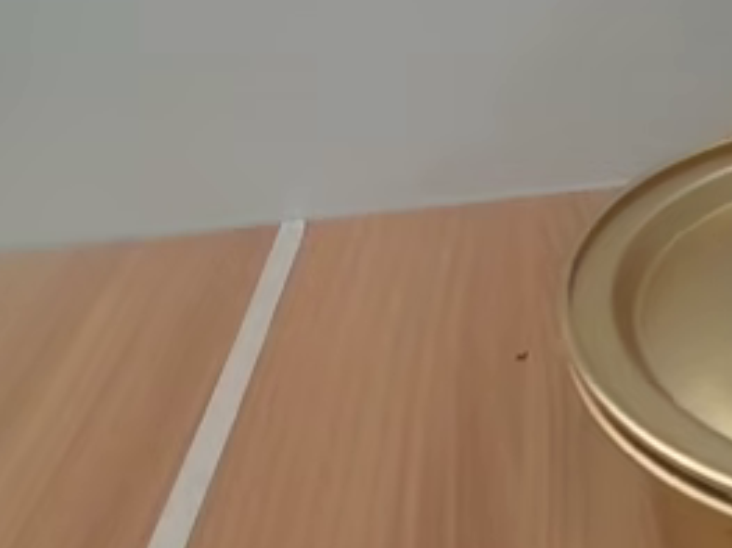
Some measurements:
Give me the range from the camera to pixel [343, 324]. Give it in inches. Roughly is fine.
Approx. 16in.

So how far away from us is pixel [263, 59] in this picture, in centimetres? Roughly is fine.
Approx. 46cm.

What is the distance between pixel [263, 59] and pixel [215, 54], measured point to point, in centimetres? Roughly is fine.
Approx. 2cm.

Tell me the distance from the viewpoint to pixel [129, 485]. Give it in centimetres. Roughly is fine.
Approx. 36cm.

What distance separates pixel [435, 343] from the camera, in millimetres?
Approx. 390mm.

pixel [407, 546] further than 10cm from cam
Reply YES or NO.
YES.

